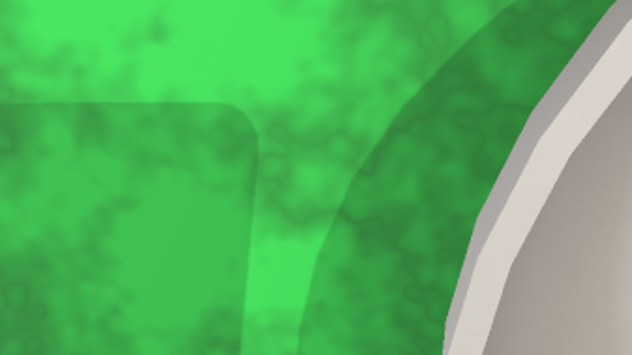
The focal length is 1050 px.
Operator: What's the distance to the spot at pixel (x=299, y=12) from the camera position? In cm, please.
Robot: 13.1 cm
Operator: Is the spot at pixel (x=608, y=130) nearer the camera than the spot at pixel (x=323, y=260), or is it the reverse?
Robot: The spot at pixel (x=608, y=130)
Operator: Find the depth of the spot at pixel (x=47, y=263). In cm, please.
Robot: 14.3 cm
